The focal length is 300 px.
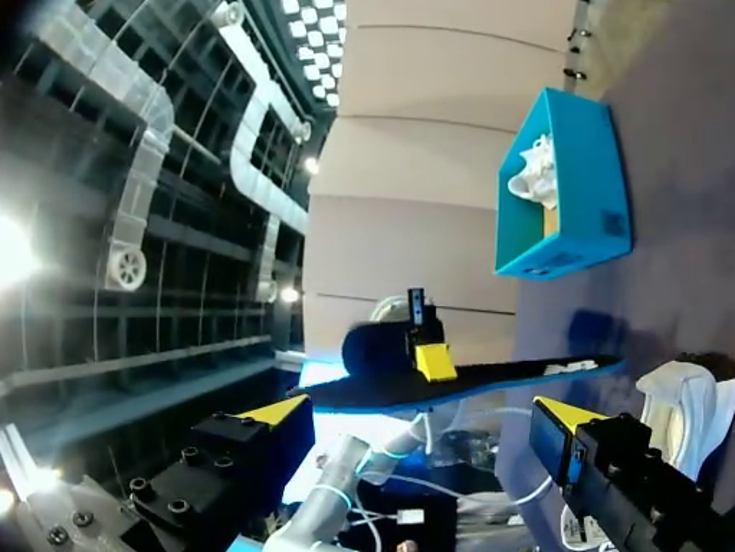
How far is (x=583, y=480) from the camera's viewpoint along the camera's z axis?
54 mm

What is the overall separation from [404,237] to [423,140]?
2.522 ft

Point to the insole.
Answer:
(518, 368)

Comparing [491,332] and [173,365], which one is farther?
[173,365]

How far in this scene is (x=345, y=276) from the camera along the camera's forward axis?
6.679 feet

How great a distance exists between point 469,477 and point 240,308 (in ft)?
16.061

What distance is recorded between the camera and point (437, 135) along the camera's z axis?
2.022 m

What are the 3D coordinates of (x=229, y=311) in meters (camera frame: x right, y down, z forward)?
(-2.585, 0.606, 5.187)

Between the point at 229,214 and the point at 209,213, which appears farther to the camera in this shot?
the point at 229,214

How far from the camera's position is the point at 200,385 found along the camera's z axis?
4090 millimetres

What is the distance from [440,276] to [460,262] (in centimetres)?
16.0

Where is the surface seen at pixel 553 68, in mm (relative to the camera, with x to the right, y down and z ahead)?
(1348, -1697, 1636)

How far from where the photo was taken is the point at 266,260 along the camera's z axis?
550.6 cm

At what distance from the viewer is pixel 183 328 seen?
13.696 feet

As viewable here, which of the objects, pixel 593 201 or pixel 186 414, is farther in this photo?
pixel 186 414

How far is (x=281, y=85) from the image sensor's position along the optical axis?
457.0cm

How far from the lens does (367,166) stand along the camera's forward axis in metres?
1.988

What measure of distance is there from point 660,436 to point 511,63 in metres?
2.499
